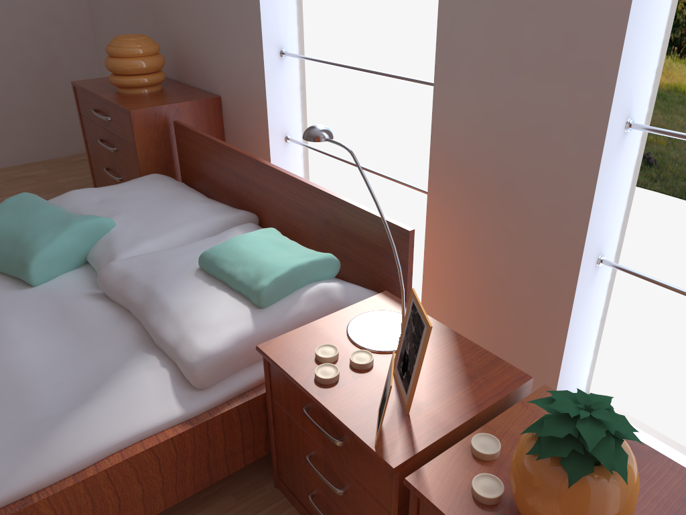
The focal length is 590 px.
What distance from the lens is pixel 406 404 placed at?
1092 millimetres

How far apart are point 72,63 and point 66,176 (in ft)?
2.51

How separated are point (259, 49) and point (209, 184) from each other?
21.8 inches

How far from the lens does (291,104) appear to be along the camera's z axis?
2409mm

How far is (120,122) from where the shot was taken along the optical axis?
8.39 feet

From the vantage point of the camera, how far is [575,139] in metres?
1.33

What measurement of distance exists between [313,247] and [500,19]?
85 cm

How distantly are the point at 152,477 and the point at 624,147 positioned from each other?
4.12 ft

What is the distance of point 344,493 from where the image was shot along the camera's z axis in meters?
1.18

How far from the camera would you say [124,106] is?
8.11ft

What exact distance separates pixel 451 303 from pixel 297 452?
0.72m

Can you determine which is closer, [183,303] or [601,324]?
[183,303]

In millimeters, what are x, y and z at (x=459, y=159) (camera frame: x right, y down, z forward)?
(319, -266, 1619)

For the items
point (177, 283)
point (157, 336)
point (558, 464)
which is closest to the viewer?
point (558, 464)

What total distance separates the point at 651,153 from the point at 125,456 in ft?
10.3

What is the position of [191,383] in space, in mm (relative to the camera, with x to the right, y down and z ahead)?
(-339, 282, 1333)

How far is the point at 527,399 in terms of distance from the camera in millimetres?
1121

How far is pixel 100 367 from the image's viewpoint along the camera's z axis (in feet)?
4.67

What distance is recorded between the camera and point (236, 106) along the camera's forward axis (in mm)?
2542

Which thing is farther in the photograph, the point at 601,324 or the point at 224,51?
the point at 224,51

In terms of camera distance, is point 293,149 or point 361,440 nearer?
point 361,440

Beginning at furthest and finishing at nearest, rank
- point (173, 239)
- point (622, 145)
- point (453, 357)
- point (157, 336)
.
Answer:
point (173, 239), point (157, 336), point (622, 145), point (453, 357)

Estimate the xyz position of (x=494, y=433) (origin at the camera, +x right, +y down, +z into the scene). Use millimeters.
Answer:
(265, 309, 1042)
